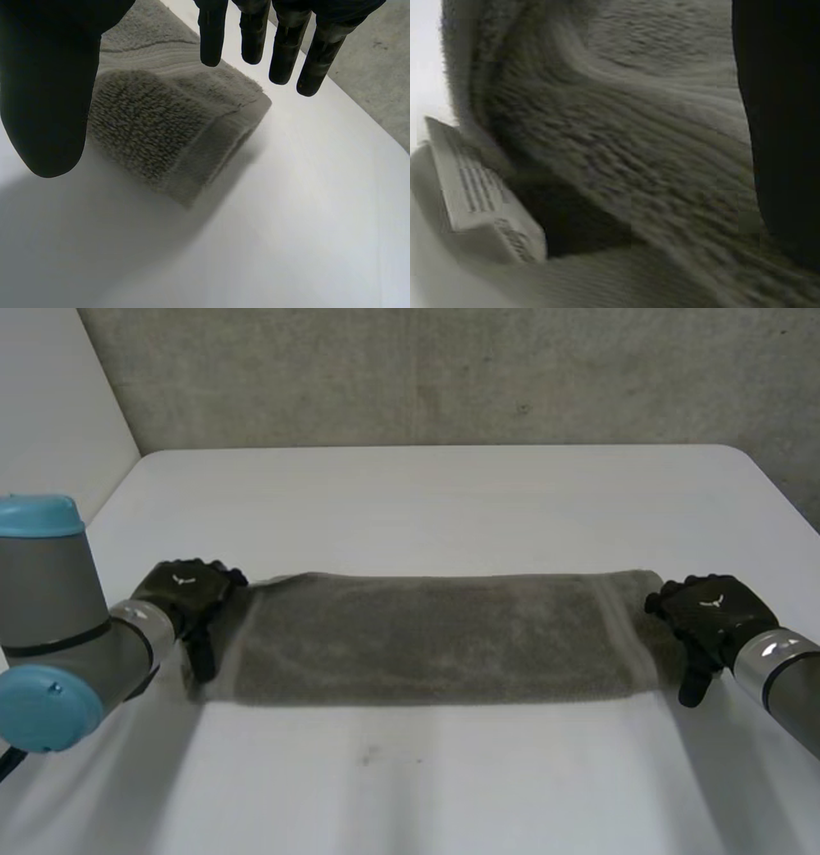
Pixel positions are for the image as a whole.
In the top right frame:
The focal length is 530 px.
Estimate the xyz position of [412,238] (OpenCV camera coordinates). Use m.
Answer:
(-0.079, 0.033, 0.195)

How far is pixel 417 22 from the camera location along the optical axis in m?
0.360

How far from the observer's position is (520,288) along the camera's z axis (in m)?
0.158

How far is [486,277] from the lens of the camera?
6.58 inches

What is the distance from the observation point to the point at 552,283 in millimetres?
154

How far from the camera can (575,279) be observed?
5.98 inches

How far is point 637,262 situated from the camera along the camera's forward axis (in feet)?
0.488

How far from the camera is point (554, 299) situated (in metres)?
0.151

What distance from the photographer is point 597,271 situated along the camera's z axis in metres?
0.151
